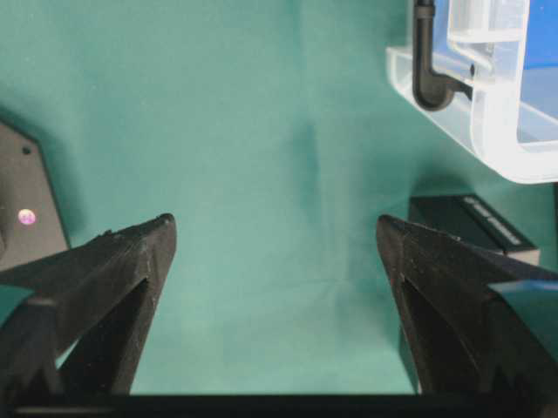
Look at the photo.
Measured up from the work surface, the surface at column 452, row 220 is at 42 millimetres.
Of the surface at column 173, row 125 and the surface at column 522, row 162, the surface at column 522, row 162 is higher.
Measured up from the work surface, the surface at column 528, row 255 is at 89 millimetres.
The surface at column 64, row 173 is 0 millimetres above the work surface.
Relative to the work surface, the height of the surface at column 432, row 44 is 96 millimetres.
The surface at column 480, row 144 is 156 millimetres above the work surface.
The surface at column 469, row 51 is 158 millimetres above the work surface.
